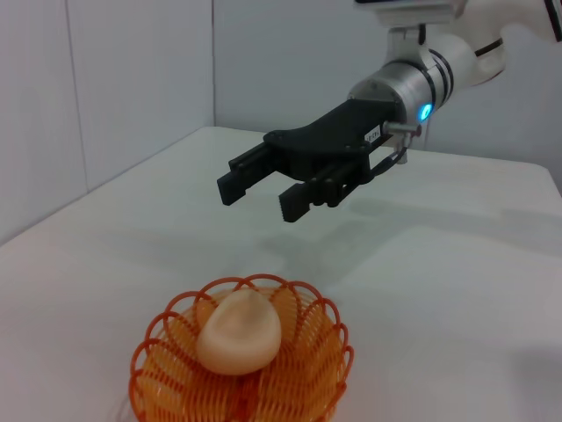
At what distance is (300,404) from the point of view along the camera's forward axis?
36.7 centimetres

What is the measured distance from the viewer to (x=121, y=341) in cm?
42.4

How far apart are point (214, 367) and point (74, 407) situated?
97mm

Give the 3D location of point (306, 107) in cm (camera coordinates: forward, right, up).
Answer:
(91.5, 5.4, 18.1)

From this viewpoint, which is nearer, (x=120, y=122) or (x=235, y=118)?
(x=120, y=122)

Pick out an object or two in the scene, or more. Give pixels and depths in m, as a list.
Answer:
- basket (166,369): 0.375 m
- pastry (240,333): 0.378 m

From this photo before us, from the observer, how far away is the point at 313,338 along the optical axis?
417 mm

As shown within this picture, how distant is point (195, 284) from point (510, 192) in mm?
470

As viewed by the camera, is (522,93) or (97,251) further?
(522,93)

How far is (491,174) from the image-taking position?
79.7 cm

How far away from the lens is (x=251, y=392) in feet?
1.23

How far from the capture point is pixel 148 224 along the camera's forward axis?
1.976 feet

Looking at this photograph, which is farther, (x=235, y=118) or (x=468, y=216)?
(x=235, y=118)

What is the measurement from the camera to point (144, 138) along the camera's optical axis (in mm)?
775

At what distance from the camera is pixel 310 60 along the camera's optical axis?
88.1 cm

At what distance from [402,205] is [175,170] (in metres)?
0.32

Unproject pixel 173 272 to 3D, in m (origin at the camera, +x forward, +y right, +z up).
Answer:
(0.516, -0.098, -0.057)

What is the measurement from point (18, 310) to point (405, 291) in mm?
342
